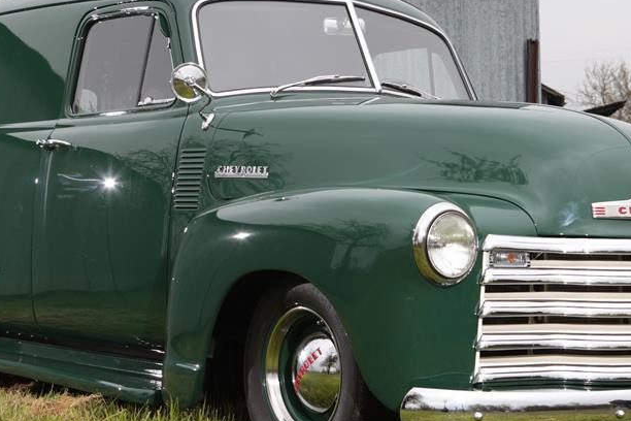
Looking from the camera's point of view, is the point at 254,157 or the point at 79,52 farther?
the point at 79,52

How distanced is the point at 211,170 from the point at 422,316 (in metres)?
1.47

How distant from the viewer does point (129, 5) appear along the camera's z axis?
623 cm

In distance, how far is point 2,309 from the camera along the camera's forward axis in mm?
6679

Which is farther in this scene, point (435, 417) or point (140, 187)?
point (140, 187)

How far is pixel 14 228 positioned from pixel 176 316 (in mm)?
1663

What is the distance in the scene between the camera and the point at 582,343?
440 centimetres

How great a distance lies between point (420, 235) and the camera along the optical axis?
430 centimetres

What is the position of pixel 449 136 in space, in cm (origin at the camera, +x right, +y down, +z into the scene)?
(51, -28, 485)

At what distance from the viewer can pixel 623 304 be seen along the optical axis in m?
4.49

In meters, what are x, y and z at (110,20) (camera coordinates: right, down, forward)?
(-1.03, -0.96, 6.36)

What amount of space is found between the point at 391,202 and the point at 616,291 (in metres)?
0.86

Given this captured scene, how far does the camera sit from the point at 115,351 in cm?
609

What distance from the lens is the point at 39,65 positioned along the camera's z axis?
6.76m

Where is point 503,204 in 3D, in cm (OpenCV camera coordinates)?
(68, -2, 455)

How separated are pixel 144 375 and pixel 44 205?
1.22 metres

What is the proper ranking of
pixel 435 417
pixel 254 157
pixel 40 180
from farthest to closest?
pixel 40 180 → pixel 254 157 → pixel 435 417

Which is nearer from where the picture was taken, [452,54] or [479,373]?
[479,373]

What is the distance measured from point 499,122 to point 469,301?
2.86 feet

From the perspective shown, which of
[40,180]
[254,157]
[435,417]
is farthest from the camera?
[40,180]

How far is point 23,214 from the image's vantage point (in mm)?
6517

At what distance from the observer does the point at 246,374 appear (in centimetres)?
508

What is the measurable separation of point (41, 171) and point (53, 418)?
1.46 metres
